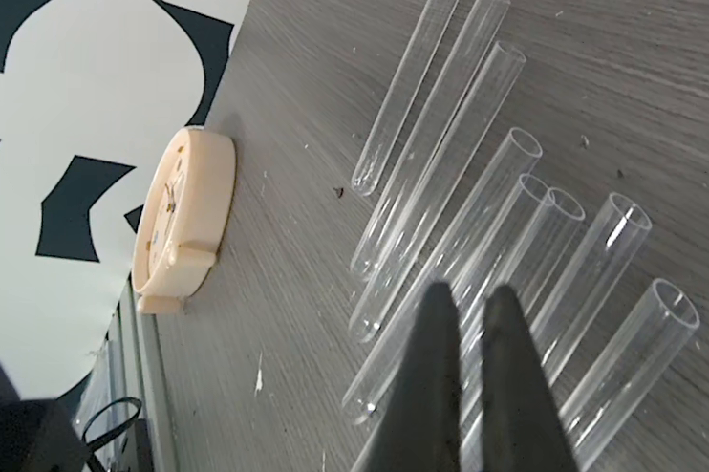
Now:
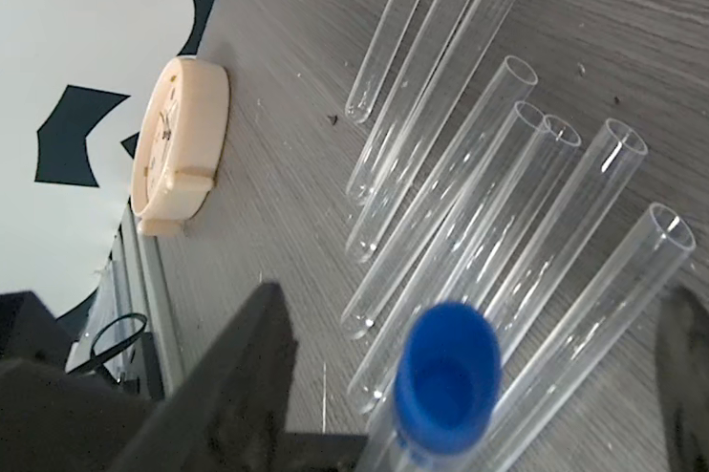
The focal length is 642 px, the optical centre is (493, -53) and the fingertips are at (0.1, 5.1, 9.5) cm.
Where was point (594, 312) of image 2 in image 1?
[599, 395]
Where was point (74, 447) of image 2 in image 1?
out of view
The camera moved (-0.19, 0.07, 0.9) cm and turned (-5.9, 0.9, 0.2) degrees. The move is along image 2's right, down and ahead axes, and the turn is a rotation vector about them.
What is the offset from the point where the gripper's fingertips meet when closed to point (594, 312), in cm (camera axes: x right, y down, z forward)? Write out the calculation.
In image 1: (599, 395)
Lens distortion: small
Without the rotation = (599, 395) rotated by (5.9, -0.9, -0.2) degrees = (584, 302)
Shift in x = 584 - 594 = -10 px
Pixels from centre = 584 - 493 = 91 px
Depth = (focal length * move right - pixels from centre * move ahead) / shift = (642 * (-0.19) - 91 * 0.9) / (-10) = (-121.98 - 81.9) / (-10) = -203.88 / (-10) = 20.4 cm
Right of the camera ~ 3.2 cm
Down from the camera ~ 10.8 cm
From the fingertips = (right, down, depth) - fingertips = (3.2, 10.8, 20.4) - (0.1, 5.1, 9.5) = (3.1, 5.7, 10.9) cm
If I closed now, would that point be between the fingertips? no
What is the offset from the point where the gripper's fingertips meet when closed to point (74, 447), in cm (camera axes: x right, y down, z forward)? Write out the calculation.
In image 1: out of view, so can't triangulate
Depth ~ 12.0 cm
Right of the camera ~ -7.8 cm
Down from the camera ~ 8.7 cm
From the fingertips = (right, down, depth) - fingertips = (-7.8, 8.7, 12.0) - (0.1, 5.1, 9.5) = (-7.9, 3.6, 2.5) cm
If I closed now, would that point be between the fingertips? no
